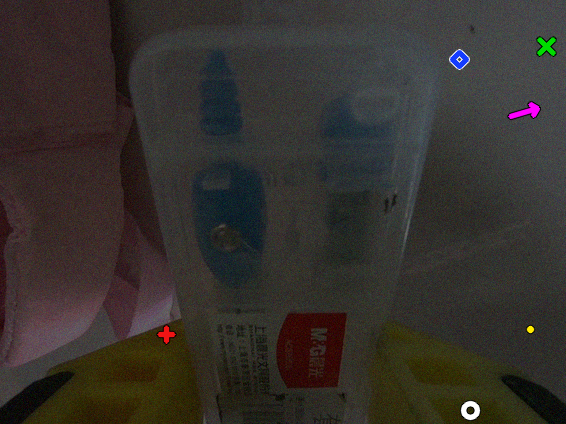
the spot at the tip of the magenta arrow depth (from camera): 0.092 m
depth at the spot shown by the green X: 0.087 m
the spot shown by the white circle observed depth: 0.059 m
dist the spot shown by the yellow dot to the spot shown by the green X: 0.089 m
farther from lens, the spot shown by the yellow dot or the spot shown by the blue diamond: the spot shown by the yellow dot
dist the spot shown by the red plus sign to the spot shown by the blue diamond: 0.104 m
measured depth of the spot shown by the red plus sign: 0.080 m
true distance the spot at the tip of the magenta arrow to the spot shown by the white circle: 0.079 m
